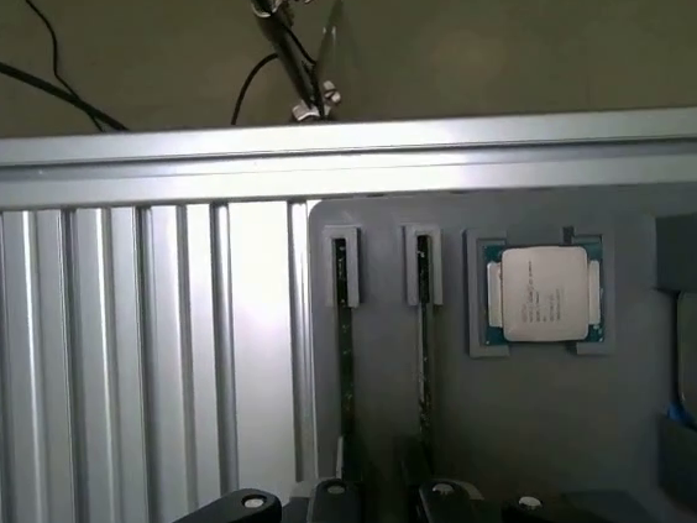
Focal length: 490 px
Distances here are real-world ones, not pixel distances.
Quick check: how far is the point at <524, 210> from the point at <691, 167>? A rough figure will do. Around 3 in
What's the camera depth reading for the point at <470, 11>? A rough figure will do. Around 43 in
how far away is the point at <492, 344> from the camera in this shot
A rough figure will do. Around 9 in
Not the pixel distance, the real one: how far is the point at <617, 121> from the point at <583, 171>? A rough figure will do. Around 1 in
